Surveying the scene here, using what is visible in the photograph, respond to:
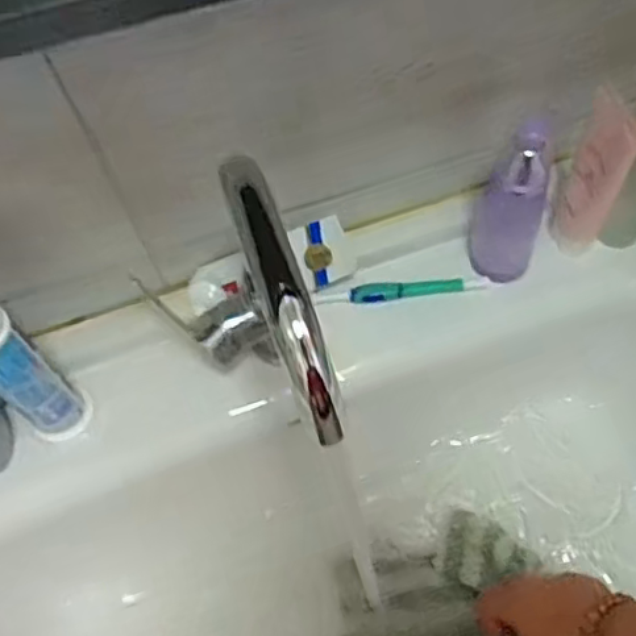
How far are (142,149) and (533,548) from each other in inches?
17.72

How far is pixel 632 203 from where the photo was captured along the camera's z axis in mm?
608

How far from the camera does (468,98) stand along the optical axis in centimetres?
51.9

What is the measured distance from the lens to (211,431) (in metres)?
0.654

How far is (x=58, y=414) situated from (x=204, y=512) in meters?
0.152

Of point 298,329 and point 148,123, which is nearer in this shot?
point 298,329

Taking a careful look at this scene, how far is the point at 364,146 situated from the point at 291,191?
5.9cm

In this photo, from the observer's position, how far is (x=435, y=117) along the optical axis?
52.8 cm

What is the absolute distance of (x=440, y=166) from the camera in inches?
22.10

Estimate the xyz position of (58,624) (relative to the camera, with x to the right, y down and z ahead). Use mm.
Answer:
(-194, 234, 569)

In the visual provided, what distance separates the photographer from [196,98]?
1.628ft

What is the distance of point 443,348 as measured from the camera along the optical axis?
0.690 metres

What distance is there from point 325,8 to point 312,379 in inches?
9.15

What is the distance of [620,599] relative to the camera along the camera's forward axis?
0.485 metres

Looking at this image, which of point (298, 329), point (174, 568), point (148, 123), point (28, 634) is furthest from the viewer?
point (174, 568)

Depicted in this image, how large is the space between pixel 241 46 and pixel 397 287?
22.3cm

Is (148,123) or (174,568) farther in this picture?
(174,568)

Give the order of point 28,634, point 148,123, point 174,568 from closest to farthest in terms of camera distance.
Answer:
point 148,123
point 28,634
point 174,568

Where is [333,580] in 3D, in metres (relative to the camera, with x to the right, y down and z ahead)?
(0.014, 0.234, 0.640)

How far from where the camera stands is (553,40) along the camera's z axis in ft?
1.694

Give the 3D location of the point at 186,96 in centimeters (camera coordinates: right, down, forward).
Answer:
(-7.6, -13.1, 49.4)

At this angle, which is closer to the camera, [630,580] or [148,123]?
[148,123]

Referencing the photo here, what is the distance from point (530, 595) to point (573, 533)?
0.398 feet
